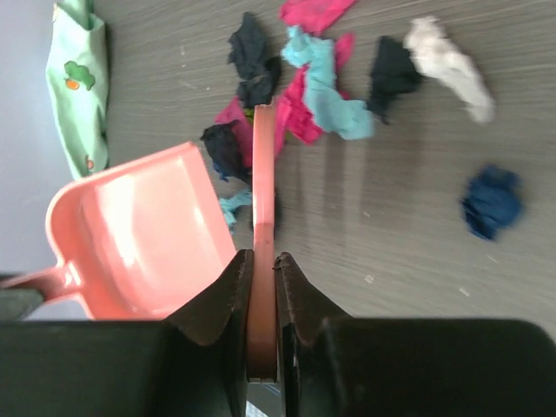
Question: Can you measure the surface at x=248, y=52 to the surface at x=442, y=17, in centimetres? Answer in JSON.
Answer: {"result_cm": 17.7}

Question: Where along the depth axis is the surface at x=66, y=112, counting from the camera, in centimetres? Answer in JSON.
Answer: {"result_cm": 61.3}

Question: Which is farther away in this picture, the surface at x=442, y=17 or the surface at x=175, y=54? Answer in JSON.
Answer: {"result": "surface at x=175, y=54"}

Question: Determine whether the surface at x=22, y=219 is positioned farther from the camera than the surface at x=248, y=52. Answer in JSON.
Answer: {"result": true}

